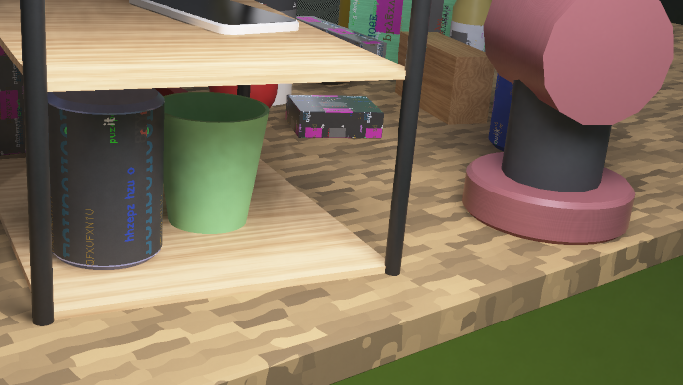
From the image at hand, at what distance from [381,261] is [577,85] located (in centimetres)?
19.6

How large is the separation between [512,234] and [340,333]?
0.742ft

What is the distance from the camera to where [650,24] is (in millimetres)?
685

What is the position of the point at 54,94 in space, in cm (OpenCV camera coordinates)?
(-17.8, -6.1, 57.9)

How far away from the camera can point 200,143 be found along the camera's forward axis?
63.9cm

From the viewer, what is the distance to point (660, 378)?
2452mm

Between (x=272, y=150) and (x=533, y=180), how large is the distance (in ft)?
0.882

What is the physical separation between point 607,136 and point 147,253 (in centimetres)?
37.2

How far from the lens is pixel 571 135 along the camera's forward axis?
28.41 inches

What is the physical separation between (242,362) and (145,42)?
231 millimetres

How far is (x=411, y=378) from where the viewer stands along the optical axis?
2347 millimetres

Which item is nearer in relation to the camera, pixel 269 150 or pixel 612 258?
pixel 612 258

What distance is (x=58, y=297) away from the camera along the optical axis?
0.562m

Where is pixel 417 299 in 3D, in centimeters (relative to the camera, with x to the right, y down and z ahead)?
(5.0, 7.0, 61.3)

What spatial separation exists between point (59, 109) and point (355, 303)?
220 millimetres

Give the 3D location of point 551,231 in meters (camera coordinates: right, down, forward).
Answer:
(0.162, 0.030, 0.718)

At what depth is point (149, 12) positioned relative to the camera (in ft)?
2.388

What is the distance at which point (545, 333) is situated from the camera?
2638 millimetres

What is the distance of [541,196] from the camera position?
28.39 inches
